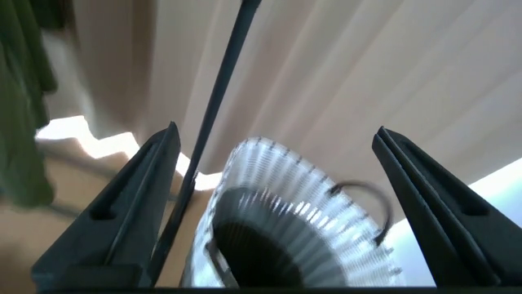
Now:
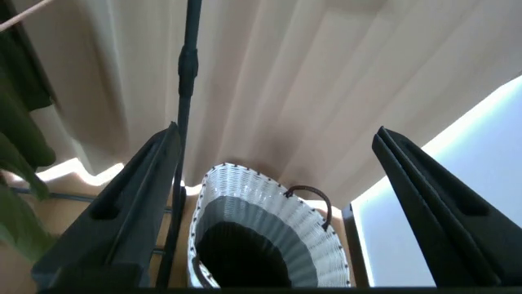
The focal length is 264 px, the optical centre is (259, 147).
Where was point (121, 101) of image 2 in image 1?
[150, 50]
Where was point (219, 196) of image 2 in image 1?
[240, 187]
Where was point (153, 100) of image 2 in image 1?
[187, 54]
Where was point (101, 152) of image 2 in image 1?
[112, 117]
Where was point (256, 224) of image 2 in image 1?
[277, 230]
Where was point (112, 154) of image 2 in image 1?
[123, 123]
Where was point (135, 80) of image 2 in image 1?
[173, 23]
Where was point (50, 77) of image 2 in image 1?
[75, 0]
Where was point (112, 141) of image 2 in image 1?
[128, 103]
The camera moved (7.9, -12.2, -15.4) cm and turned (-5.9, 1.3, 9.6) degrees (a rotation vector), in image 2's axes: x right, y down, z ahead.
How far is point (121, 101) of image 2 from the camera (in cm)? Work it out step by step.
Same point in image 1: (150, 50)
Lens distortion: small
With the camera's turn undone = (150, 50) rotated by (5.9, -1.3, -9.6) degrees = (120, 38)
Shift in y = 38 - 101 = -63 px
Pixels from centre = 38 - 147 = -109 px
Depth = (focal length * move down - pixels from centre * move ahead) / shift = (264 * (-12.2) - (-109) * (-15.4)) / (-63) = (-3220.8 - 1678.6) / (-63) = -4899.4 / (-63) = 77.8 cm
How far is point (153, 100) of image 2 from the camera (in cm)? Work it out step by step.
Same point in image 1: (187, 54)
Lens distortion: small
With the camera's turn undone = (187, 54) rotated by (5.9, -1.3, -9.6) degrees = (160, 36)
Shift in y = 36 - 100 = -64 px
Pixels from centre = 36 - 147 = -111 px
Depth = (focal length * move down - pixels from centre * move ahead) / shift = (264 * (-12.2) - (-111) * (-15.4)) / (-64) = (-3220.8 - 1709.4) / (-64) = -4930.2 / (-64) = 77.0 cm
